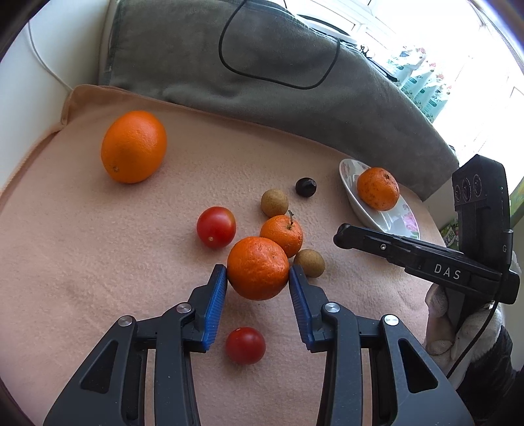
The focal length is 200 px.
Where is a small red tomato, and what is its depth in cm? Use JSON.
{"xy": [217, 223], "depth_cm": 14.4}
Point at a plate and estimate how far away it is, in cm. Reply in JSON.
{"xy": [399, 221], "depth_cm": 28.3}
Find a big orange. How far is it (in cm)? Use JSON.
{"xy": [135, 141], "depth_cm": 13.2}
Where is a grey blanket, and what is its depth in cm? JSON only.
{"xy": [361, 119], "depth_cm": 27.4}
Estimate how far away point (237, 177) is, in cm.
21.5
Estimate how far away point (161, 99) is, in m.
0.24
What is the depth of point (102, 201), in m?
0.14
